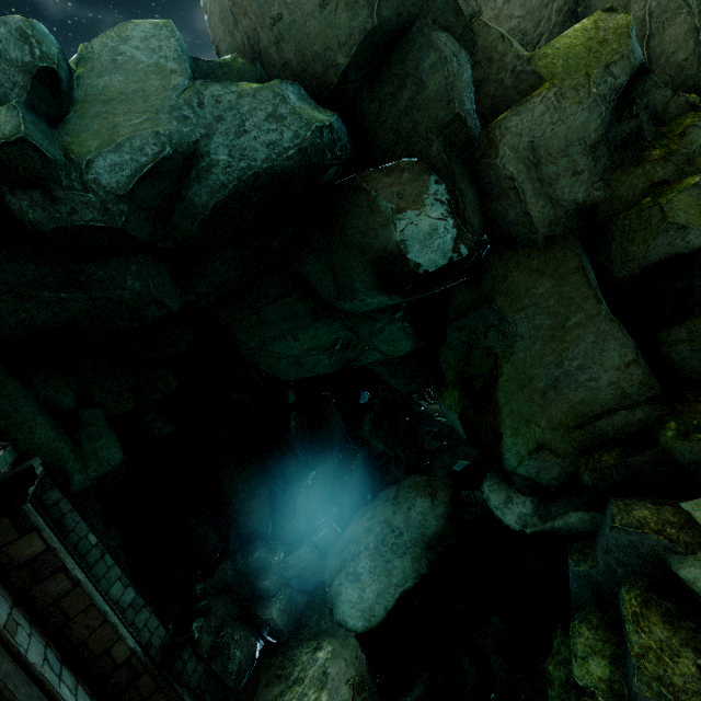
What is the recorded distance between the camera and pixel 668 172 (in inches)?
299

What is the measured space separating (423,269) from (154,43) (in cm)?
688

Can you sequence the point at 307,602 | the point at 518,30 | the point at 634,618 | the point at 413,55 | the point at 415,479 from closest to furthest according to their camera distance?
the point at 634,618 < the point at 413,55 < the point at 518,30 < the point at 415,479 < the point at 307,602

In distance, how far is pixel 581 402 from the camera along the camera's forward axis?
7.89 metres

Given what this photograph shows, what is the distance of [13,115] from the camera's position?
211 inches

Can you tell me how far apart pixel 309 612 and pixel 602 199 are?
2104cm

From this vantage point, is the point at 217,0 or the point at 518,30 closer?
the point at 217,0

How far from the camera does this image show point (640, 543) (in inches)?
242

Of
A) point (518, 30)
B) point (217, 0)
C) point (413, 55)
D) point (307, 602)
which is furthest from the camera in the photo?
point (307, 602)

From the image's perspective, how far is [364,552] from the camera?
475 inches

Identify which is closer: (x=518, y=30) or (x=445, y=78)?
(x=445, y=78)

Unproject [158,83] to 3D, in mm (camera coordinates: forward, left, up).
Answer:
(6570, 3603, 5000)

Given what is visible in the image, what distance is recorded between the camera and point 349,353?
12.4 metres

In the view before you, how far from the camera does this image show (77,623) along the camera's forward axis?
471 cm

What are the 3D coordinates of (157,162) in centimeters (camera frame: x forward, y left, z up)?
(631, 348, 338)

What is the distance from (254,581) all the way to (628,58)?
23.4m

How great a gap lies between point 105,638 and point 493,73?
13012mm

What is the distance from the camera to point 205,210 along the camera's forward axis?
717cm

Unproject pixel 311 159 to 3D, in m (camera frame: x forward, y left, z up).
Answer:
(7.18, 0.80, 3.92)

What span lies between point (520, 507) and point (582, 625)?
243cm

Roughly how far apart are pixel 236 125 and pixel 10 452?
26.0 feet

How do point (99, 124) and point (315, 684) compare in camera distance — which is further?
point (315, 684)

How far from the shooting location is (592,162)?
308 inches
